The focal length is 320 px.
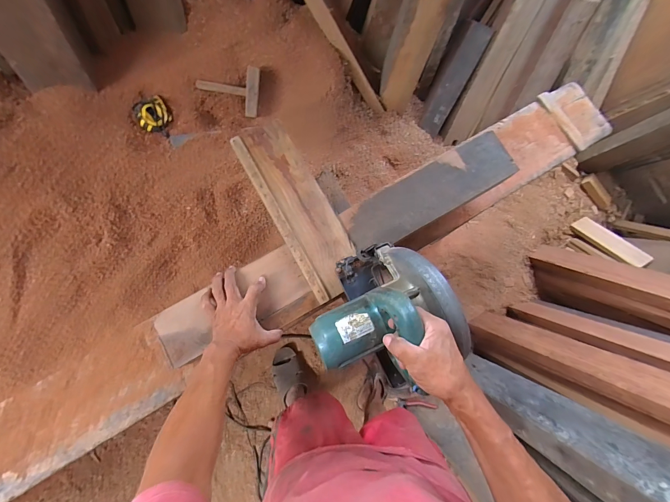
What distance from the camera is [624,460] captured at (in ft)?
2.27

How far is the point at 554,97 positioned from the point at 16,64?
4.160 ft

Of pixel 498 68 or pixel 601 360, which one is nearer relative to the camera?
pixel 601 360

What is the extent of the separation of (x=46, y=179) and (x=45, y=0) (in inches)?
12.92

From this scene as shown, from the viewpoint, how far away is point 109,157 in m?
0.73

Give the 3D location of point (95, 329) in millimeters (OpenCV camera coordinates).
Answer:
(-505, 165, 669)

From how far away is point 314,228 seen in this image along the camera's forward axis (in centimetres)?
65.3

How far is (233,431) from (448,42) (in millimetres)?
1584

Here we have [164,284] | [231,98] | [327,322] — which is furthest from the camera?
[231,98]

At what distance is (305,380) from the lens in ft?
4.04

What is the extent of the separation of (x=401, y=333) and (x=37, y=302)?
727mm

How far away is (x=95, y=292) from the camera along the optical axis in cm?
67.7

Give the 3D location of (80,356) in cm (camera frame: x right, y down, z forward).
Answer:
(-53.2, 22.0, 66.1)

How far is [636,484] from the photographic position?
0.64 meters

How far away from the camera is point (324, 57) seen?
0.84 meters

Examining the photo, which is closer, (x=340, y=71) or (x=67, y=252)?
(x=67, y=252)

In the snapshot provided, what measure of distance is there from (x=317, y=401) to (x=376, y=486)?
0.50 metres

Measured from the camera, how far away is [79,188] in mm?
689

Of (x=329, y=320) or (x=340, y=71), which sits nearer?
(x=329, y=320)

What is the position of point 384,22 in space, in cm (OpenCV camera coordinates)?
(14.1, -64.9, 90.1)

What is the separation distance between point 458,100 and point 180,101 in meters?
0.91

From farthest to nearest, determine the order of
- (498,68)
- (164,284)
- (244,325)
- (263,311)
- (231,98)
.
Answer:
(498,68) > (231,98) > (164,284) > (263,311) > (244,325)

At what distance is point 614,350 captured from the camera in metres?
0.95
